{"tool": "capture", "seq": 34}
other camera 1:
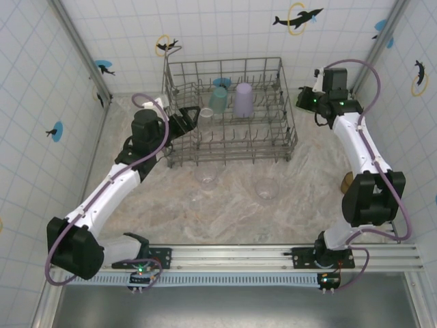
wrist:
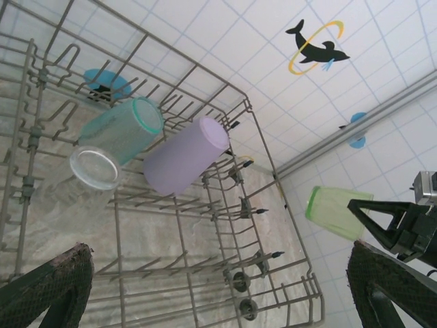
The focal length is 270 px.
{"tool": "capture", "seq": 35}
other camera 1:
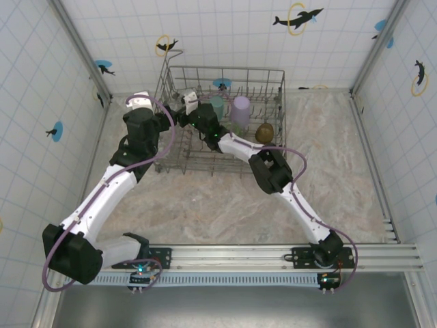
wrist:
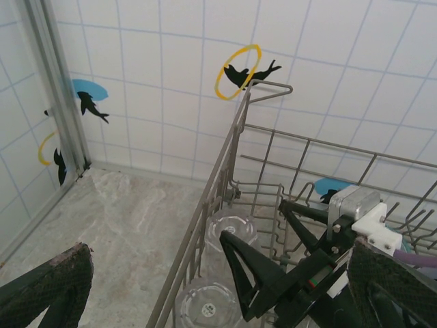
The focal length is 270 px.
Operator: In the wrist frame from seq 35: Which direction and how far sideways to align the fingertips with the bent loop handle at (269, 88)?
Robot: Something like 8.7 centimetres to the right.
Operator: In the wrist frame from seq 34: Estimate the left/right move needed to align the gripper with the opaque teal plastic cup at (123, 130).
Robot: Something like 12.2 centimetres to the left.
